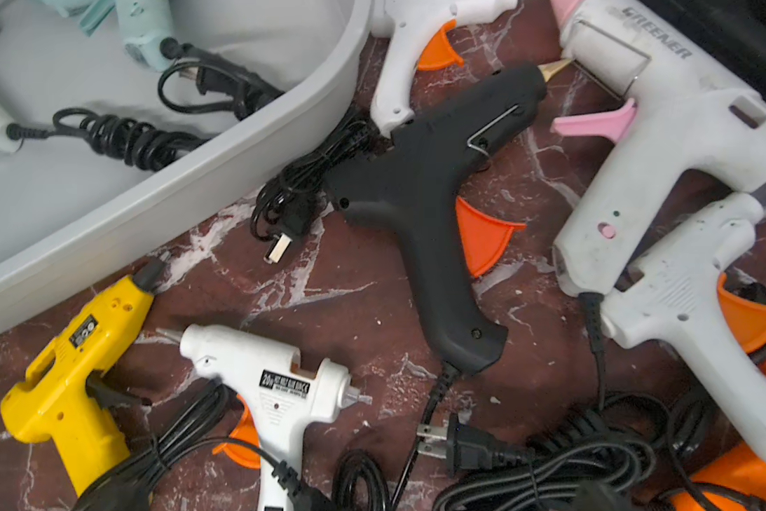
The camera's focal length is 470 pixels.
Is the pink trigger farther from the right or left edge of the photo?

left

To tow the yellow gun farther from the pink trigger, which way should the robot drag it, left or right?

left

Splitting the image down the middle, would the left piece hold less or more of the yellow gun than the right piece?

more

